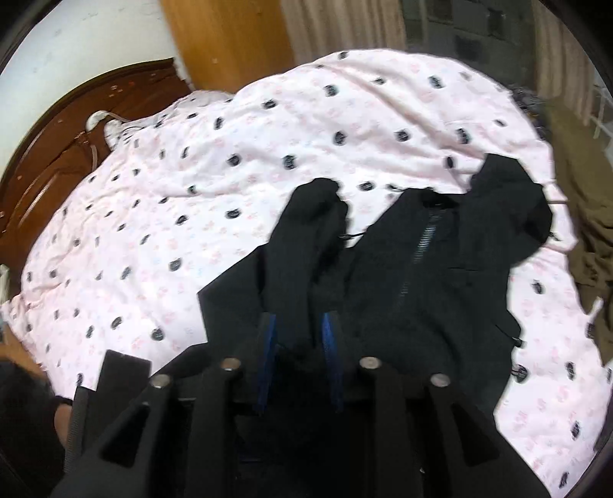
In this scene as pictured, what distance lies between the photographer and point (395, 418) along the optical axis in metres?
0.048

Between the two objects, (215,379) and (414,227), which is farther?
(414,227)

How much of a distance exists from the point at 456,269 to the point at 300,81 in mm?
452

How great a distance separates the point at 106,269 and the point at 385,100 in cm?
66.6

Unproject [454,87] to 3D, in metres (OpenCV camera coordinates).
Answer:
(0.313, -0.346, 0.315)

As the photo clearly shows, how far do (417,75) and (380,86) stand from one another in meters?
0.084

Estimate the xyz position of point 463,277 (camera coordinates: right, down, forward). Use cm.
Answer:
(17.4, 2.4, 21.2)

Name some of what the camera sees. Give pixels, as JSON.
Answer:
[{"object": "wooden headboard", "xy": [57, 161]}, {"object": "jacket", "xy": [440, 276]}]

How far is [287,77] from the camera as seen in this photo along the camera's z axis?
1.306ft

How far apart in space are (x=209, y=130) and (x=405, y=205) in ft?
1.411

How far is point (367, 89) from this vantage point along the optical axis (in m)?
0.368

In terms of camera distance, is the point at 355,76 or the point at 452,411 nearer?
the point at 452,411

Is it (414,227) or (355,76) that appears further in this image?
(355,76)

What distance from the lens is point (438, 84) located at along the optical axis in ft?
1.047

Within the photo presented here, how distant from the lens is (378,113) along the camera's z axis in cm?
38.4

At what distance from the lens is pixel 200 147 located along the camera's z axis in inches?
17.67

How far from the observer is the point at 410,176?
394 millimetres

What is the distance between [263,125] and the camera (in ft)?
1.449
